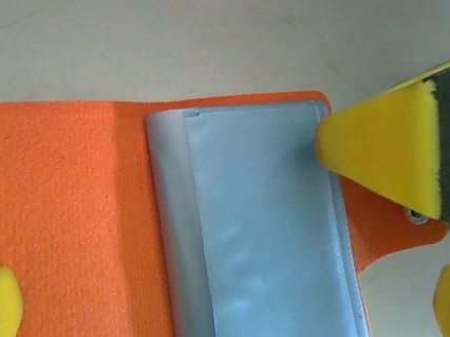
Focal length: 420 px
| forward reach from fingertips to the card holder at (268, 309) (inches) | 1 |
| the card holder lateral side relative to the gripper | right |
